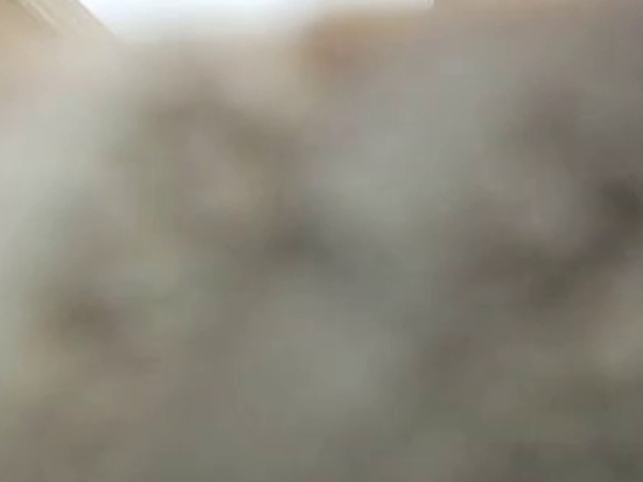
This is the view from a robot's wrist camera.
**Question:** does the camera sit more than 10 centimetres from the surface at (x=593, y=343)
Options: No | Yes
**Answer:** No

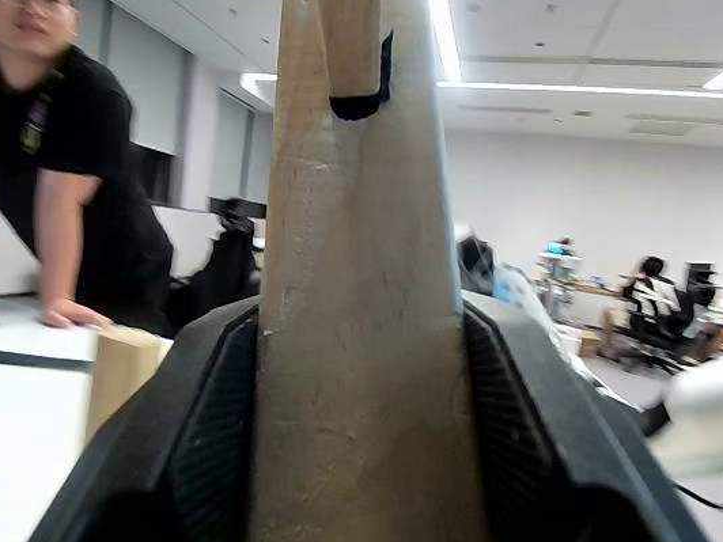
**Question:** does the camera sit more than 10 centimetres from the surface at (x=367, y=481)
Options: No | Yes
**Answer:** No

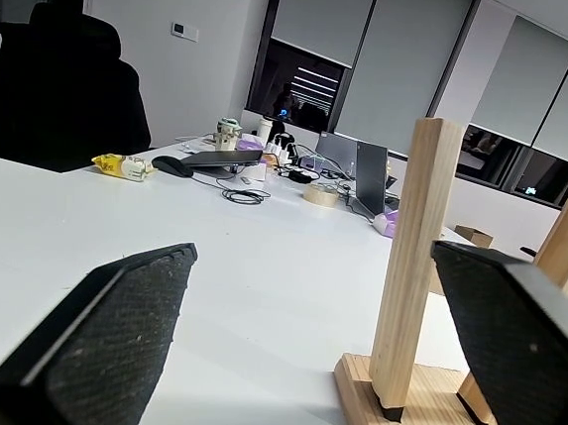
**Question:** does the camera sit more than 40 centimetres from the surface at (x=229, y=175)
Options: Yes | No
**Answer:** Yes

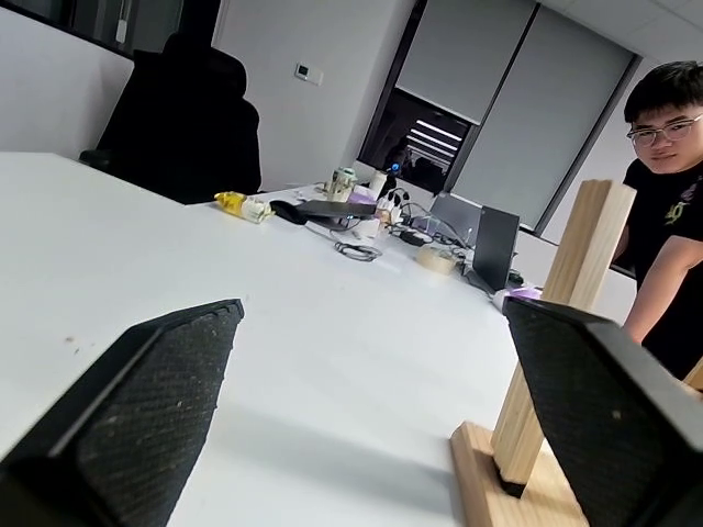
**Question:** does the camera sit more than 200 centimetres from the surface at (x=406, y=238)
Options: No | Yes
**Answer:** No

